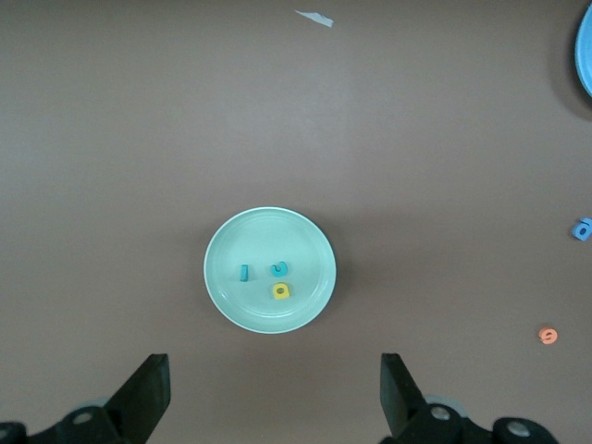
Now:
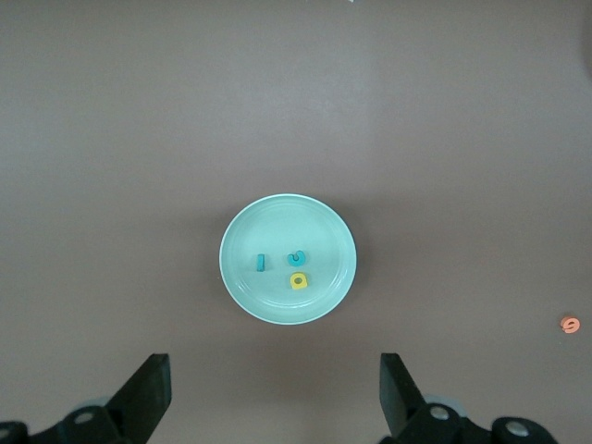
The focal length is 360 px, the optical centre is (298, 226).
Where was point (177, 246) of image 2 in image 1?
[164, 257]
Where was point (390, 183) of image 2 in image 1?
[369, 197]
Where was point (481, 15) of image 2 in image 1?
[452, 38]
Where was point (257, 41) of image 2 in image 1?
[241, 63]
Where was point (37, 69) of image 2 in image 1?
[34, 90]
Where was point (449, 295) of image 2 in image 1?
[428, 306]
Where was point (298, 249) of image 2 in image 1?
[280, 260]
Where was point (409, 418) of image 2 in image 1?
on the gripper
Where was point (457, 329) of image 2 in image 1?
[437, 340]
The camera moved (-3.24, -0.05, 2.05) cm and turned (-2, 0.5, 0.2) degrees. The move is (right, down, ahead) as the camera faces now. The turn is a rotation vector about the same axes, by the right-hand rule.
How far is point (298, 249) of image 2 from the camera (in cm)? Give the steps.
Match in image 1: (280, 260)
Lens distortion: small
Corrected for the turn = (280, 260) rotated by (2, -0.5, -0.2) degrees = (277, 247)
Shift in x = 277 - 298 = -21 px
Pixels from centre = 277 - 298 = -21 px
Depth = (focal length * move right - pixels from centre * move ahead) / shift = (360 * (-3.24) - (-21) * 2.05) / (-21) = (-1166.4 - (-43.05)) / (-21) = -1123.35 / (-21) = 53.5 cm
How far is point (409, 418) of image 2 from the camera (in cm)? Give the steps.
Match in image 1: it moves with the camera, so can't triangulate
Depth: about 11.2 cm
